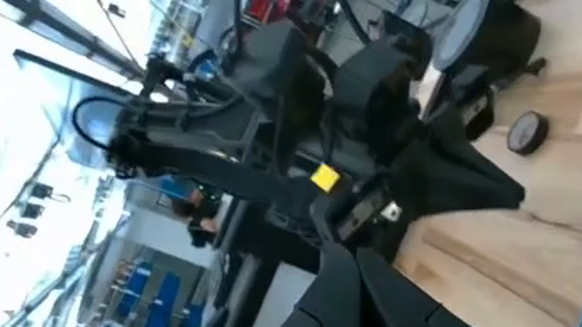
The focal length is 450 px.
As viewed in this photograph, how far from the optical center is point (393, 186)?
12.14 inches

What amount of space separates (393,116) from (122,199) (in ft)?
12.585

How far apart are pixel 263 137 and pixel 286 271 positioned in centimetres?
73.9

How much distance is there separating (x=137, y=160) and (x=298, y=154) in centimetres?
24.6

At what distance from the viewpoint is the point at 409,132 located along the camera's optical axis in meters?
0.321

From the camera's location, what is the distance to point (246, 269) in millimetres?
1096

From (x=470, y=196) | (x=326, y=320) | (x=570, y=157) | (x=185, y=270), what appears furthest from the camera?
(x=185, y=270)

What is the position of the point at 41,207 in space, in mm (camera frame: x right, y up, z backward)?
(-1890, -339, -3536)

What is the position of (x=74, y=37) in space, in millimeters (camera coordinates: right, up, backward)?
(-1371, 800, -3027)

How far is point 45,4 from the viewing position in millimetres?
2642

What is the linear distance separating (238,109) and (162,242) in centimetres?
386.1

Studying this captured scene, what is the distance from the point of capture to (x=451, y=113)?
0.320 meters

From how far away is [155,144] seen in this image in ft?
1.754

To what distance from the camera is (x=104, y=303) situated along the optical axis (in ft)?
12.743

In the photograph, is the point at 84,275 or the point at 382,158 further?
the point at 84,275

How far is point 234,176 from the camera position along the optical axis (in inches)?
22.46

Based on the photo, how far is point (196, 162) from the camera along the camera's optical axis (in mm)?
565

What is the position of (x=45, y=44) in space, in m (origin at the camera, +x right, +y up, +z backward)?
(-1.539, 0.746, -2.994)

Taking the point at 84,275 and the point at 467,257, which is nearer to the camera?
the point at 467,257

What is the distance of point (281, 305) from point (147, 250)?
10.694ft

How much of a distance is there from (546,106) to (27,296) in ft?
13.143

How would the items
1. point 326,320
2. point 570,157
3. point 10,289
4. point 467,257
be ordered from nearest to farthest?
1. point 326,320
2. point 570,157
3. point 467,257
4. point 10,289
